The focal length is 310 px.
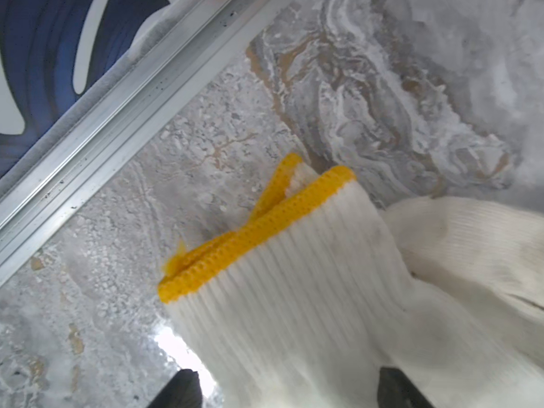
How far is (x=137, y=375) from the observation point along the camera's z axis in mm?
136

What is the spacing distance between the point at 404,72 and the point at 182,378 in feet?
0.425

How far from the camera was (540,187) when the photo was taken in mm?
121

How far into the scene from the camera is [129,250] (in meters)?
0.134

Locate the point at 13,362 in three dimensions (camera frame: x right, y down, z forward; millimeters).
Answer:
(-109, 63, 139)

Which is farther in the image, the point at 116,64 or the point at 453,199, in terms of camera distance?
the point at 116,64

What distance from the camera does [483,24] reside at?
12.3 centimetres

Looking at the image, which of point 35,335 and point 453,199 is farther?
point 35,335

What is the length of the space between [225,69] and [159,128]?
3.5 centimetres

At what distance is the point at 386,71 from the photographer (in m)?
0.126

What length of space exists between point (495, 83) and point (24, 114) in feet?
0.694

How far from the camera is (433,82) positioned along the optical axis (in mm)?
125

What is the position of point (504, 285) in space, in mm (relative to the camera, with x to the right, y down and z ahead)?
(90, 29, 114)

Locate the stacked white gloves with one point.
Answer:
(334, 285)

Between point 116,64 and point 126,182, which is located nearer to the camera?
point 126,182

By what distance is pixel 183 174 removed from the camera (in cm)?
13.2

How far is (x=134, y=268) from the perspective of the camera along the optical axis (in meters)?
0.134

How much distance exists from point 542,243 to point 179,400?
133mm
